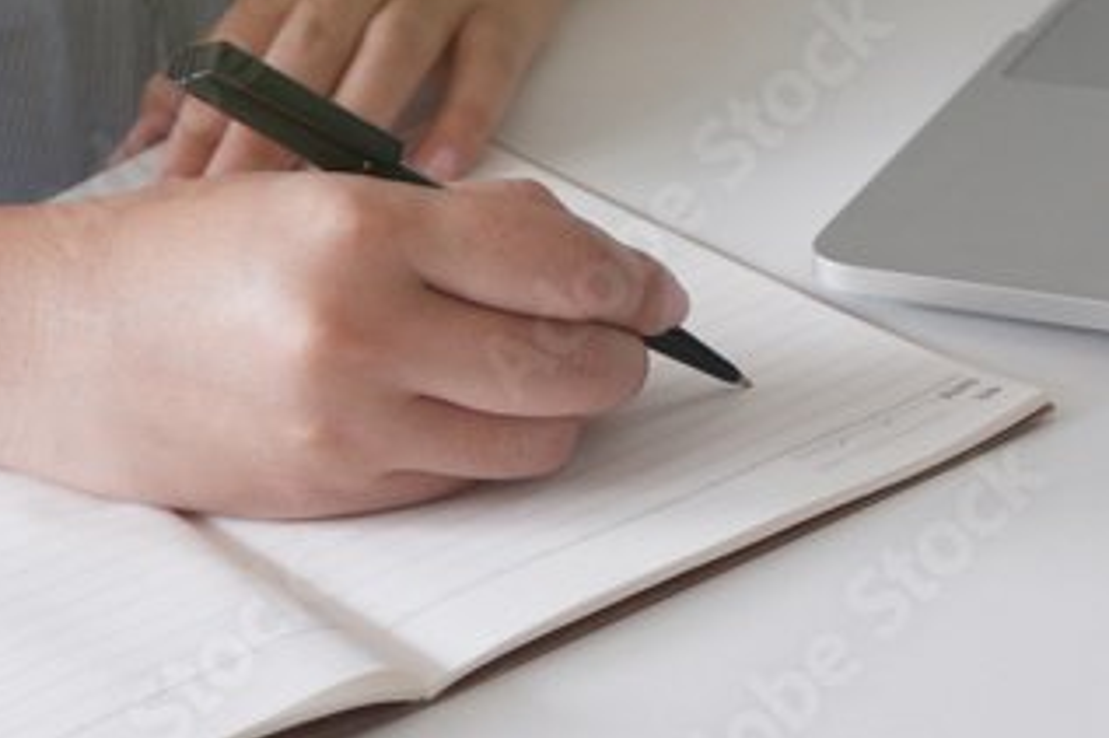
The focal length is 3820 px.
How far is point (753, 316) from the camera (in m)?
0.81
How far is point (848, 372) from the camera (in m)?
0.79
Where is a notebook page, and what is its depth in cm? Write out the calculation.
Position in the image: (655, 466)
Edges: (334, 599), (1033, 389)
Apparent size = √((1033 - 334)² + (599 - 389)²) = 730 px
Real size ≈ 14.3 cm
Distance from the camera = focal length · real size / apparent size = 3820 · 14.3 / 730 = 74.8 cm
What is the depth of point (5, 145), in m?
1.05
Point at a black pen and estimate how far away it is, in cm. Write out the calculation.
Position in the image: (344, 148)
Edges: (183, 50), (743, 379)
Apparent size = √((743 - 183)² + (379 - 50)²) = 649 px
Real size ≈ 13.0 cm
Distance from the camera = focal length · real size / apparent size = 3820 · 13.0 / 649 = 76.5 cm
